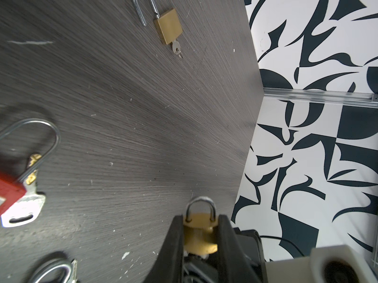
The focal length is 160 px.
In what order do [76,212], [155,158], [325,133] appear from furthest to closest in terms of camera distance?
[325,133] → [155,158] → [76,212]

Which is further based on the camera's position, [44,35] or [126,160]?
[126,160]

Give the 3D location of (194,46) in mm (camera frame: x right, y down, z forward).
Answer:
(11, -145, 254)

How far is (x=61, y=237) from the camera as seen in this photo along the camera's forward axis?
0.531 ft

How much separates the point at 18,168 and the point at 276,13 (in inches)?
22.54

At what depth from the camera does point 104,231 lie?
0.647 ft

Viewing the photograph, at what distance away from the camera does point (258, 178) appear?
2.262 ft

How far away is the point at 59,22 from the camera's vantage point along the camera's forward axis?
125mm

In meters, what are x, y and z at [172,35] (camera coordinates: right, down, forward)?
(-0.021, -0.128, 0.201)

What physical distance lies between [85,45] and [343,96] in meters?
0.829

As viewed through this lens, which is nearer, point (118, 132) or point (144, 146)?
point (118, 132)

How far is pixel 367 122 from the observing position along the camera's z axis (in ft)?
1.759

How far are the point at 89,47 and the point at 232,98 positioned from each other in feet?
1.143

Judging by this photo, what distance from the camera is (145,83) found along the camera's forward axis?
0.196m

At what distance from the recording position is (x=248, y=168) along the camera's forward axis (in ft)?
2.366

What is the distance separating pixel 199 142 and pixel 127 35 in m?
0.209

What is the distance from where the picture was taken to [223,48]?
1.082ft
